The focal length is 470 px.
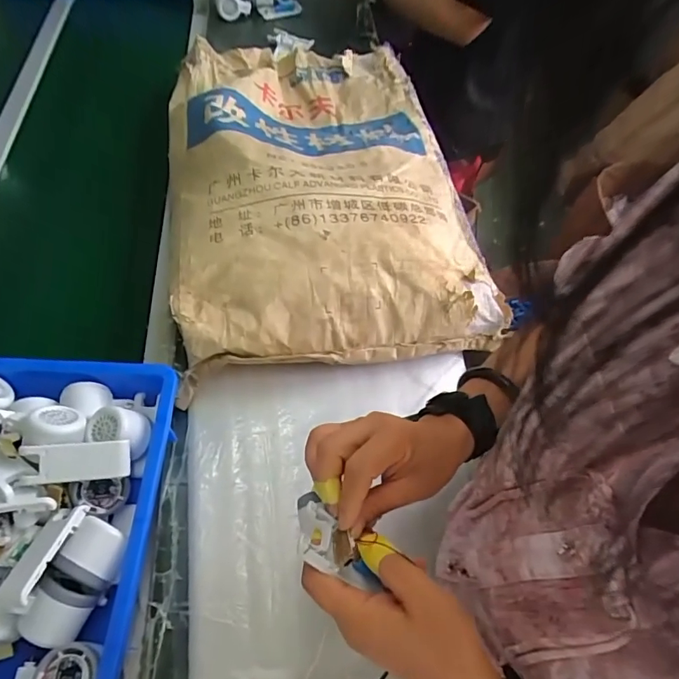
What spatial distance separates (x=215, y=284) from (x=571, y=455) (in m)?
0.453

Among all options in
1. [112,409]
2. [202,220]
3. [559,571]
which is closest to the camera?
[559,571]

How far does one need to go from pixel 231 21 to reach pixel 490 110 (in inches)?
27.59

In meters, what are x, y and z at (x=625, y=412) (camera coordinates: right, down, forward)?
(0.159, 0.042, 0.272)

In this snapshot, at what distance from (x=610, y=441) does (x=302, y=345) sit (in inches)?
15.29

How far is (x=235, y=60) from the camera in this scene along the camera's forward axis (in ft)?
3.139

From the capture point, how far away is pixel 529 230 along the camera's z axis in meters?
1.882

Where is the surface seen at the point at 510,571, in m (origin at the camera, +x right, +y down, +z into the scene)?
(0.113, 0.153, 0.308)

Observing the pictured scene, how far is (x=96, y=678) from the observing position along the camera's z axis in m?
0.386

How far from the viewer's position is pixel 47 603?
0.412 meters

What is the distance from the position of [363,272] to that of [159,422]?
0.309 m

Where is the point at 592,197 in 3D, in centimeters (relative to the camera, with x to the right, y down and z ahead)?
(84.0, -46.6, 166.2)

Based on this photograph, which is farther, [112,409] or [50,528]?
[112,409]

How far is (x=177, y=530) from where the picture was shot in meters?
0.519

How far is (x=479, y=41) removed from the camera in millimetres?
1123

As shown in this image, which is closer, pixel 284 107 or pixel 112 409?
pixel 112 409

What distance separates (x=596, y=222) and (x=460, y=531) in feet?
5.146

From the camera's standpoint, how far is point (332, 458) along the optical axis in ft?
1.052

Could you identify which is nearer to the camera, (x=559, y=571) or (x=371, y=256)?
(x=559, y=571)

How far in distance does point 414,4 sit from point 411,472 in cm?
112.3

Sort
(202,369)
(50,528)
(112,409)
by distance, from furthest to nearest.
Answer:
1. (202,369)
2. (112,409)
3. (50,528)

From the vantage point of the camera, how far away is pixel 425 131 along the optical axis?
891 millimetres

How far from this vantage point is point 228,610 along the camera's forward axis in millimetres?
474
